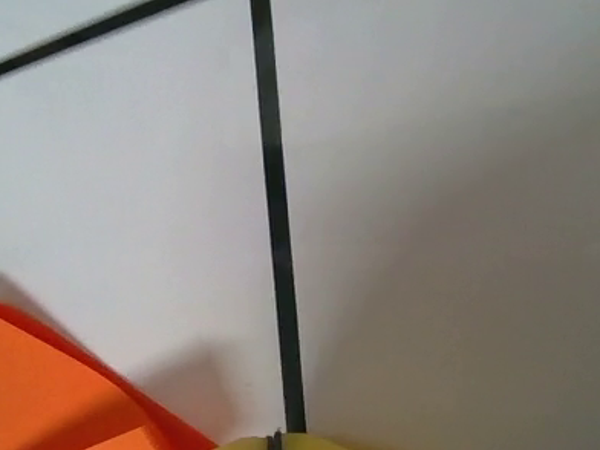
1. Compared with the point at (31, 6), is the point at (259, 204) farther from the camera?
Nope
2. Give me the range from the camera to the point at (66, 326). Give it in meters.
0.129
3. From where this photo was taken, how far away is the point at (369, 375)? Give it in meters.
0.090
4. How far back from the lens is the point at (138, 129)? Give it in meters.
0.114
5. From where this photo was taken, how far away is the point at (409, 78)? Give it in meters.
0.085
